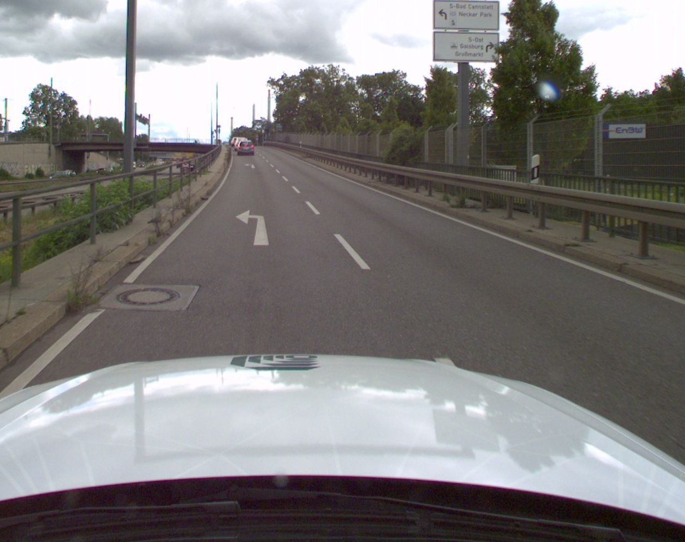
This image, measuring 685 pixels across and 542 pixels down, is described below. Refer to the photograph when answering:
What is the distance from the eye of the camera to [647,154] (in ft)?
30.0

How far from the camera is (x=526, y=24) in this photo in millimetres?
12748

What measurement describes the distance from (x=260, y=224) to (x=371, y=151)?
18878mm

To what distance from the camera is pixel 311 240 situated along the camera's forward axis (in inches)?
372

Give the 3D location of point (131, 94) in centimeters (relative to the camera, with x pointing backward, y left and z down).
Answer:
(-1558, 680, -544)

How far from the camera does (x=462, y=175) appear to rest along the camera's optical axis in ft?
53.2

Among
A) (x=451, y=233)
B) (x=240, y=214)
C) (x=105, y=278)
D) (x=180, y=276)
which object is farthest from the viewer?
(x=240, y=214)

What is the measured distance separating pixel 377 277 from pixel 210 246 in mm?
3133

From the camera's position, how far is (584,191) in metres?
9.13

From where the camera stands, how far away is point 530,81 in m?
12.4

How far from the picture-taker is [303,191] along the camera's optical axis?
767 inches

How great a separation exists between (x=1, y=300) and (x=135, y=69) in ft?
43.0

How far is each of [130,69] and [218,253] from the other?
35.1 ft

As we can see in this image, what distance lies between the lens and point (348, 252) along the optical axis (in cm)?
840

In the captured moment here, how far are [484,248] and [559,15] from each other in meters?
7.86

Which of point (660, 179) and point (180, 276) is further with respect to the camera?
point (660, 179)

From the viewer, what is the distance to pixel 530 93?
12.5m

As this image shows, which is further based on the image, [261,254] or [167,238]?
[167,238]

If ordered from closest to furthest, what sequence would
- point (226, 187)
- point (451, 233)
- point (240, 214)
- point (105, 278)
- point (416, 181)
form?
1. point (105, 278)
2. point (451, 233)
3. point (240, 214)
4. point (416, 181)
5. point (226, 187)

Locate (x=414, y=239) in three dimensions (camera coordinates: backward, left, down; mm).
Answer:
(-9810, -1223, -584)

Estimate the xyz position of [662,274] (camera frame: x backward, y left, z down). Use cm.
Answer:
(-704, -372, -3)

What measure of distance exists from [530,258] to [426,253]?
144cm

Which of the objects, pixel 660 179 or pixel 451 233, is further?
pixel 451 233
